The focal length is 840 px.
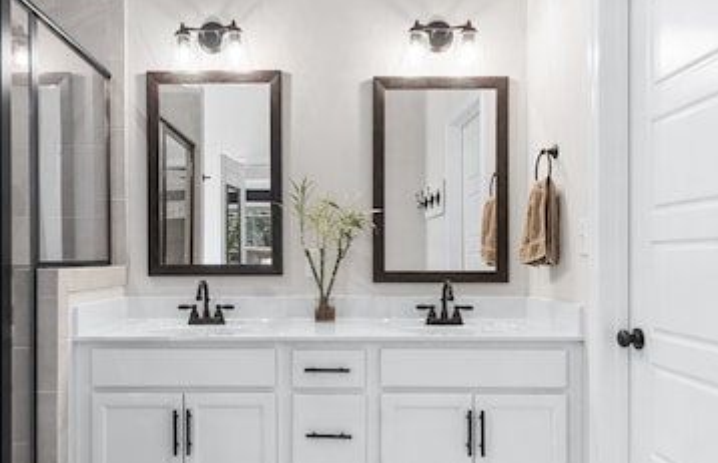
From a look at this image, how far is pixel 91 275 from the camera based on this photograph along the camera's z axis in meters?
2.91

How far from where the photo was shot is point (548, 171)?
3.15 m

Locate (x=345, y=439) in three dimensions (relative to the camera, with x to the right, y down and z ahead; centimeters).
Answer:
(-5, 70, 279)

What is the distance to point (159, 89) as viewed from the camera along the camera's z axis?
3433mm

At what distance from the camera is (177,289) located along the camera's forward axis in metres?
3.42

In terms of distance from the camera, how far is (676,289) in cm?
229

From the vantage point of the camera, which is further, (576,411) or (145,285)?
(145,285)

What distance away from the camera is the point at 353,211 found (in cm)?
343

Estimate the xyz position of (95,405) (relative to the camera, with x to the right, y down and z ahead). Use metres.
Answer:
(-0.89, 0.59, 2.76)

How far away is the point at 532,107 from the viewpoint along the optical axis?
3.43 metres

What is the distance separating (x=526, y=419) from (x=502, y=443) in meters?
0.11

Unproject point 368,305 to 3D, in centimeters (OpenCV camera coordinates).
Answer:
(3, 31, 344)

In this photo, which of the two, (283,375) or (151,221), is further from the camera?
(151,221)

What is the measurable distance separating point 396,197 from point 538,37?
833 mm

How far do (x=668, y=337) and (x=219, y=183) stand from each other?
6.08 ft

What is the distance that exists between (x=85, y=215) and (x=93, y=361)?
61 cm

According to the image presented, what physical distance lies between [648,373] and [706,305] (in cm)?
44

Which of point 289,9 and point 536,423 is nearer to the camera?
point 536,423

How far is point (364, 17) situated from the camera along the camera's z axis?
3.50 metres

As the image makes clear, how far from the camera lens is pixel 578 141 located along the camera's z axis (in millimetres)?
2831

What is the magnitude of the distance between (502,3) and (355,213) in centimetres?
106
